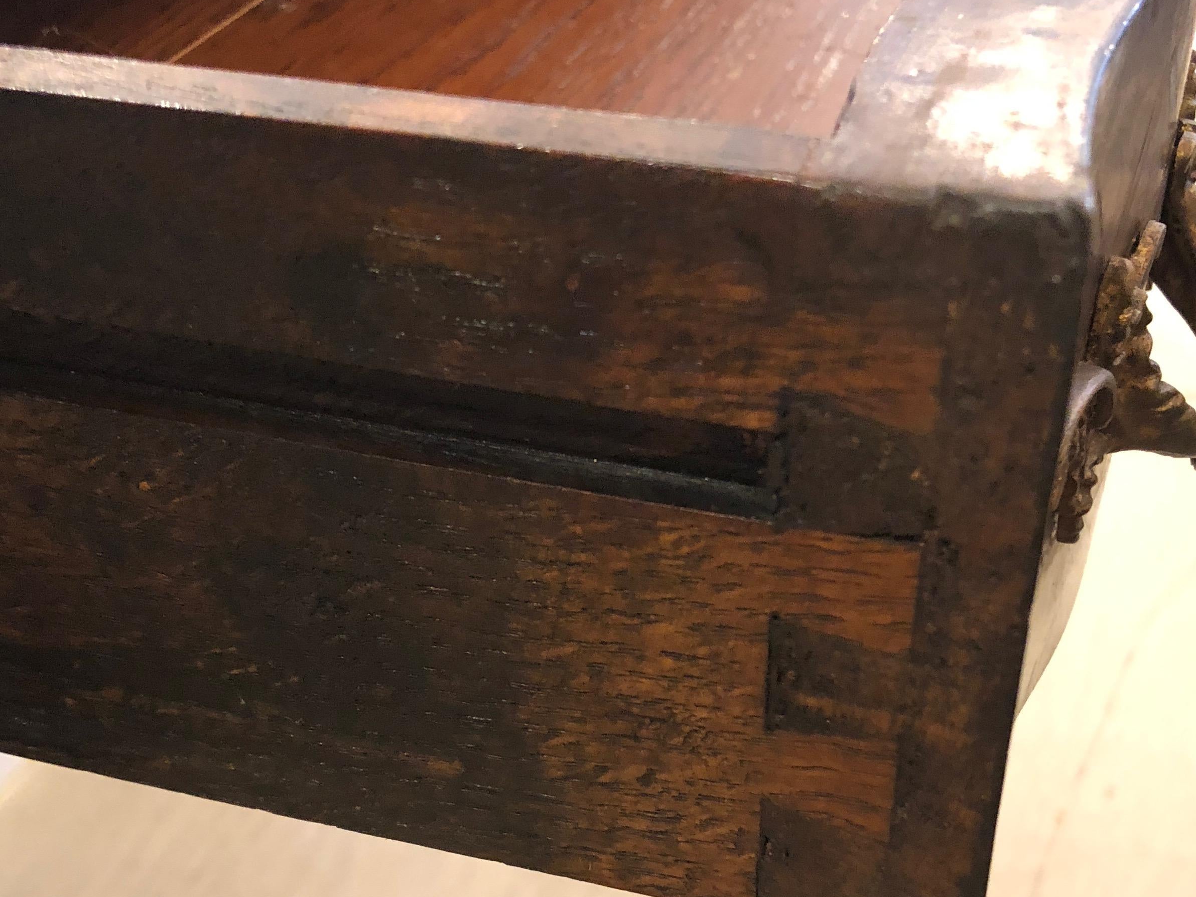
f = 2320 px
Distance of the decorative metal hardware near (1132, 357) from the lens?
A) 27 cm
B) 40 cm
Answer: A
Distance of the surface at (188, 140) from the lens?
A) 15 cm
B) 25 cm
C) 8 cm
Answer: B
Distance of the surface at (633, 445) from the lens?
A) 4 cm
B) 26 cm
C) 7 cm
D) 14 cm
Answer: B
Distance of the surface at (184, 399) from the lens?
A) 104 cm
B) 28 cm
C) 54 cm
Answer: B
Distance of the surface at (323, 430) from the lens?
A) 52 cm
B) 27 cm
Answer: B
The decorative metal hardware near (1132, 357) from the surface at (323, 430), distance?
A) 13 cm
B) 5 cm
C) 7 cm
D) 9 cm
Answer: D
